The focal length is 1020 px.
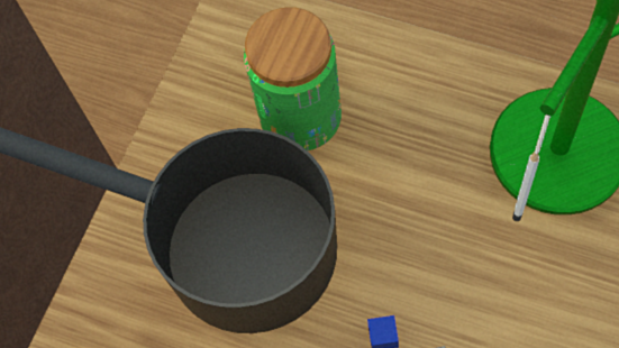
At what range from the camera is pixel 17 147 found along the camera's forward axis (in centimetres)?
91.9

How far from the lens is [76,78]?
85.74 inches

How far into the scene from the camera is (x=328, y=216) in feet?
3.207

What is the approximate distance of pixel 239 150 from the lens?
3.179 feet

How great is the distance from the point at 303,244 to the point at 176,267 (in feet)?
0.405

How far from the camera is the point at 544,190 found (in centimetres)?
97.4

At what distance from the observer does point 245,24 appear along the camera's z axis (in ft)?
3.584

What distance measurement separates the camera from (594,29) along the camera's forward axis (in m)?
0.757

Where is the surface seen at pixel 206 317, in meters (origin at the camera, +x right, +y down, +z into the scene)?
(-0.094, 0.130, 0.928)

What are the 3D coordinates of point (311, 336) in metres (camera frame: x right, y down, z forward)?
(0.002, 0.151, 0.947)

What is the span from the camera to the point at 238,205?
3.288ft

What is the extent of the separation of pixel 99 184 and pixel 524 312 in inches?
16.01

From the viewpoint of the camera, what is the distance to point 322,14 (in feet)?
3.578

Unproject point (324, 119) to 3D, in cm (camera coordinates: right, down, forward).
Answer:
(1.4, -5.2, 97.5)
